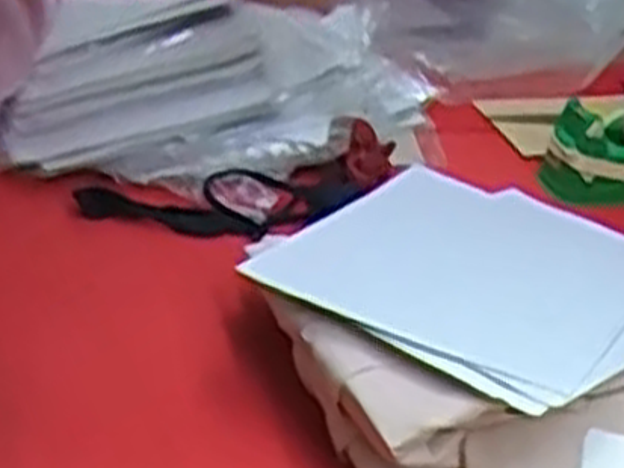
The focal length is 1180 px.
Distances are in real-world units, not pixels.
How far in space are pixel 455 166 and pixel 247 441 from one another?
1.490 feet

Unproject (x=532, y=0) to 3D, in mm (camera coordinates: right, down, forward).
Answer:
(255, -270, 1364)

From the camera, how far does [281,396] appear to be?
693 millimetres

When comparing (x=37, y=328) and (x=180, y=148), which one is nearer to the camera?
(x=37, y=328)

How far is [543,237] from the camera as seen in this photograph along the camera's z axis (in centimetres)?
83.1

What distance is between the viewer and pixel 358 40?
1.058 meters

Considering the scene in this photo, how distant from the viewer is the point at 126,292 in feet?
2.508

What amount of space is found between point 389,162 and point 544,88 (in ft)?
0.884

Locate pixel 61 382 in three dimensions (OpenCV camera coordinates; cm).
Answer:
(-14.3, 8.5, 67.8)

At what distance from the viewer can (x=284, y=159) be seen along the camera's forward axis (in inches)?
34.86

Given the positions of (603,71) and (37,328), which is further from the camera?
(603,71)

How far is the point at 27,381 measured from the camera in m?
0.675

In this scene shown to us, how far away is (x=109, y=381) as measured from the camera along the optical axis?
681 mm

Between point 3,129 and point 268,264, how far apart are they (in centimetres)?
29.5

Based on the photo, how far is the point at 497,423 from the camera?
617mm

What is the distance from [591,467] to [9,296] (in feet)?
1.189

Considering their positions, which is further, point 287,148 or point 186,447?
point 287,148

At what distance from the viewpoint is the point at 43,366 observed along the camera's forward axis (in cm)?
68.4

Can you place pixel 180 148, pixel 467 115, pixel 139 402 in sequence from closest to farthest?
pixel 139 402
pixel 180 148
pixel 467 115

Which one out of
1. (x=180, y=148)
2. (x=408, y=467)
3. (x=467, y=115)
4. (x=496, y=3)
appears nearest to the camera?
(x=408, y=467)

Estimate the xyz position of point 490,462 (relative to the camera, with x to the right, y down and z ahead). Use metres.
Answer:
(0.093, 0.119, 0.615)

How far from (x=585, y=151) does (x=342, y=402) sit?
0.379m

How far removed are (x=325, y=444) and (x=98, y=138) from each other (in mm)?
354
